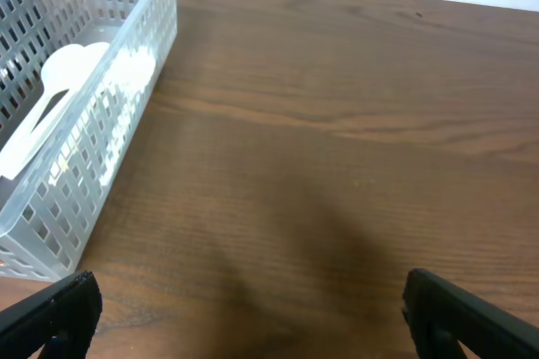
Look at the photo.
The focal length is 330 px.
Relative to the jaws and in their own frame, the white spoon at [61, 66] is 18.3 cm left, 4.0 cm up and 26.0 cm forward.
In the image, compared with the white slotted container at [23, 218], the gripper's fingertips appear lower.
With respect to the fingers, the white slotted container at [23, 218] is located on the left.
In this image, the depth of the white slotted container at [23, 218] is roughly 13.8 cm.
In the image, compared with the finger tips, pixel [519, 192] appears higher.
